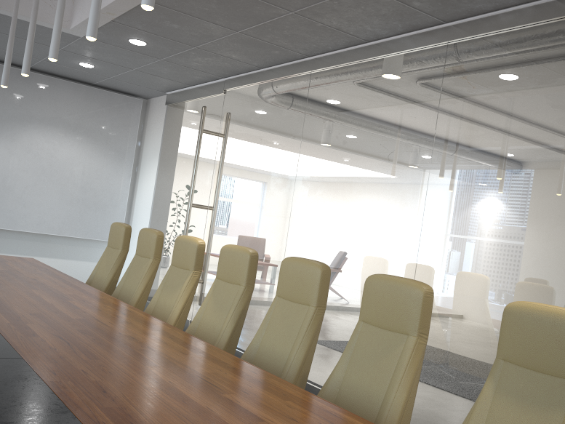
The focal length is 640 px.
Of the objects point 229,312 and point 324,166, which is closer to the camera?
point 229,312

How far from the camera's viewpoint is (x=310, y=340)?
3.57m

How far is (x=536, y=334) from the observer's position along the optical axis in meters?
2.51

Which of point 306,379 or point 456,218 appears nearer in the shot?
point 306,379

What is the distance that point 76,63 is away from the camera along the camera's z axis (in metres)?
9.32

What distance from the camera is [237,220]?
26.5 ft

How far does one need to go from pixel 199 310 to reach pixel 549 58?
3.10m

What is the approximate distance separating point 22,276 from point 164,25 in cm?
305

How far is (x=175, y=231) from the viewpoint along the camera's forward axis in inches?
376

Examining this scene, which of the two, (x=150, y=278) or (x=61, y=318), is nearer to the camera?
(x=61, y=318)

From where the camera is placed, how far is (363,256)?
19.7ft

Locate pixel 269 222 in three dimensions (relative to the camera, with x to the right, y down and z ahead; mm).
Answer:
(-150, 127, 7454)

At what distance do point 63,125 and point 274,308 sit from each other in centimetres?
762

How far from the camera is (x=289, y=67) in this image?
7514mm

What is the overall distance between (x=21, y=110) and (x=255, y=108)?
4.19 metres

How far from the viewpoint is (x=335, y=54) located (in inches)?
267

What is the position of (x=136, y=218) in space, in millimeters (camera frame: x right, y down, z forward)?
(-2480, 113, 11021)

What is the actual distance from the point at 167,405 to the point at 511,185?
3407 millimetres

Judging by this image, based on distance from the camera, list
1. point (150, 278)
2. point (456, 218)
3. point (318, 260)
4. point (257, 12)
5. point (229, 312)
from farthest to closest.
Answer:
point (318, 260), point (257, 12), point (150, 278), point (456, 218), point (229, 312)

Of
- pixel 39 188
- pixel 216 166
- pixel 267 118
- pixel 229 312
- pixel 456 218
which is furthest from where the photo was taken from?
pixel 39 188

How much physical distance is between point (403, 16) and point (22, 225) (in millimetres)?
7150

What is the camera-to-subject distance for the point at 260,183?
7.74 metres

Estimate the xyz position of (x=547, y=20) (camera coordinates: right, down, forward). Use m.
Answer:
(1.94, -1.39, 4.68)
